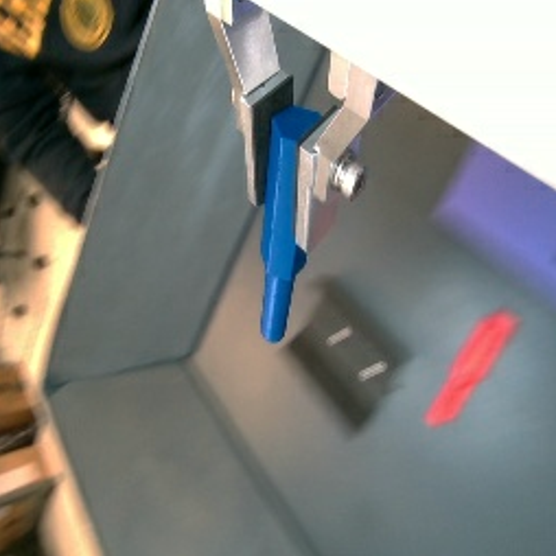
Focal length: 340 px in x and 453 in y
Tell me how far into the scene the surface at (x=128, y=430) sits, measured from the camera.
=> ~51.4 centimeters
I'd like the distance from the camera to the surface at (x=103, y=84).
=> ~65.7 centimeters
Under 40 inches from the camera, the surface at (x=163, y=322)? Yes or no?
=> Yes
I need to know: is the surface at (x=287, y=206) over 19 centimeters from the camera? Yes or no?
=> No
